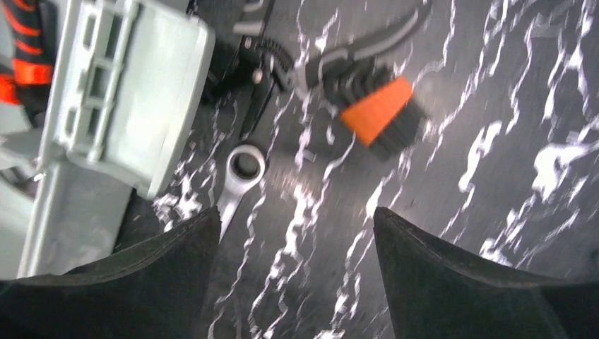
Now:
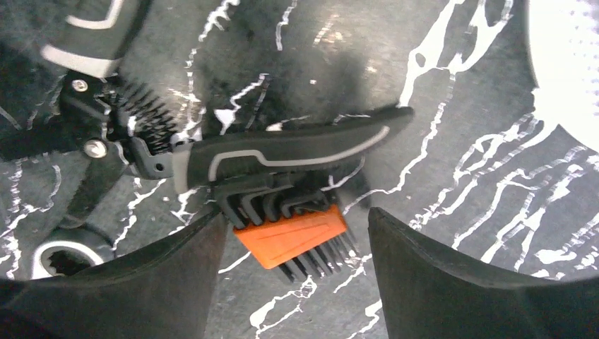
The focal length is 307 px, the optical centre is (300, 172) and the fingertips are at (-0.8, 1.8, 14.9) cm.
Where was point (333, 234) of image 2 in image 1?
[405, 99]
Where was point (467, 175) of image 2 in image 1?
[492, 39]
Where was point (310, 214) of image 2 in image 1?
[385, 86]
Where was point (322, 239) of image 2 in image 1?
[399, 105]
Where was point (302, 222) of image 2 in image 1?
[381, 93]
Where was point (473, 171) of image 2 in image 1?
[496, 35]
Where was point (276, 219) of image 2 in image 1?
[364, 96]
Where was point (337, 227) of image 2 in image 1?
[406, 92]
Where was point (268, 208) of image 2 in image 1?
[357, 86]
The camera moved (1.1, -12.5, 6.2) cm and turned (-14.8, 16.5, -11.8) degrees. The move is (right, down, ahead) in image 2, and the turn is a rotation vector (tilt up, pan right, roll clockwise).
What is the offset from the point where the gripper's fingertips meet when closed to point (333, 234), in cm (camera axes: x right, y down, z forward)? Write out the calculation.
Match in image 1: (405, 99)
Lens distortion: small
Corrected for the turn = (405, 99) rotated by (14.8, -16.5, 11.8) degrees = (339, 31)
Disparity in y = 31 - 234 = -203 px
Pixels from centre = 31 - 172 = -141 px
Depth = (focal length * move down - pixels from centre * move ahead) / disparity = (307 * (-12.5) - (-141) * 6.2) / (-203) = (-3837.5 - (-874.2)) / (-203) = -2963.3 / (-203) = 14.6 cm
Right of the camera = (x - centre x) * depth / focal length = (333 - 300) * 14.6 / 307 = 1.6 cm
Down from the camera = (y - centre y) * depth / focal length = (234 - 172) * 14.6 / 307 = 2.9 cm
Offset = (right, down, depth) - fingertips = (1.6, 2.9, 14.6) - (-0.8, 1.8, 14.9) = (2.4, 1.1, -0.3) cm
Between the fingers? maybe
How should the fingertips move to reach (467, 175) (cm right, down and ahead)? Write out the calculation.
Match in image 1: (492, 39)
Lens distortion: small
Corrected for the turn = (492, 39) rotated by (14.8, -16.5, 11.8) degrees = (431, -5)
Disparity in y = -5 - 175 = -180 px
Pixels from centre = -5 - 172 = -177 px
Depth = (focal length * move down - pixels from centre * move ahead) / disparity = (307 * (-12.5) - (-177) * 6.2) / (-180) = (-3837.5 - (-1097.4)) / (-180) = -2740.1 / (-180) = 15.2 cm
Right of the camera = (x - centre x) * depth / focal length = (467 - 300) * 15.2 / 307 = 8.3 cm
Down from the camera = (y - centre y) * depth / focal length = (175 - 172) * 15.2 / 307 = 0.1 cm
Offset = (right, down, depth) - fingertips = (8.3, 0.1, 15.2) - (-0.8, 1.8, 14.9) = (9.1, -1.7, 0.3) cm
Between the fingers? no
